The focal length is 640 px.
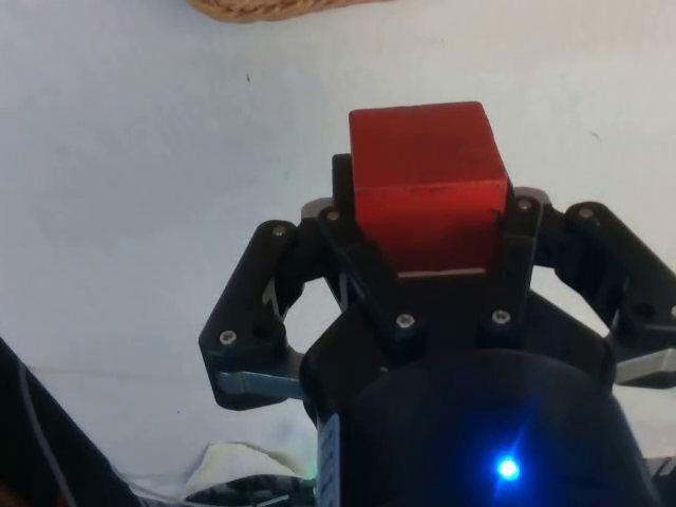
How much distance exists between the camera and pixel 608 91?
1.469 ft

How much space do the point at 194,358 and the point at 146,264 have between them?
152 millimetres

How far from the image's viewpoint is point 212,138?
0.453 meters

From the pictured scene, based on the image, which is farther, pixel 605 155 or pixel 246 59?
pixel 605 155

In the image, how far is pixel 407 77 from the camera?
427 mm

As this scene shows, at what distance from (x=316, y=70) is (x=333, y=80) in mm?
14

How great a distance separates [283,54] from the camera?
40.7 cm

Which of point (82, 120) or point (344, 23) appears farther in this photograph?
point (82, 120)

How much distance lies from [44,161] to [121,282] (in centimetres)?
14.0

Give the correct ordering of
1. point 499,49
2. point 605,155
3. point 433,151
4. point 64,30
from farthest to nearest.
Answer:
point 605,155, point 499,49, point 64,30, point 433,151

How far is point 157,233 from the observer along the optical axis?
1.710 ft

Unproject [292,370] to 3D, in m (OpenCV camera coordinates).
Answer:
(-0.011, 0.025, 0.151)

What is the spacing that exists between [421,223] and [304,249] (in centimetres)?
3.4

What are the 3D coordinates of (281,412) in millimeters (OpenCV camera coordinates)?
(-70, 175, 764)

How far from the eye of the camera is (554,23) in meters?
0.405

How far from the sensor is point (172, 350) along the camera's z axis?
2.130 ft

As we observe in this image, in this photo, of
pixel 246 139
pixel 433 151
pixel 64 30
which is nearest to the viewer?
pixel 433 151

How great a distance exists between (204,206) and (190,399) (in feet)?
1.003

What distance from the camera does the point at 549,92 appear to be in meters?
0.445

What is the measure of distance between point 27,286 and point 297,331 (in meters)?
0.245

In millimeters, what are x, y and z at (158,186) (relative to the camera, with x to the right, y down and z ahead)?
(-136, -59, 482)

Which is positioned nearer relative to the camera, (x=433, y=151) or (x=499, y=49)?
(x=433, y=151)

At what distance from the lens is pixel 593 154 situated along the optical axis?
0.492 meters
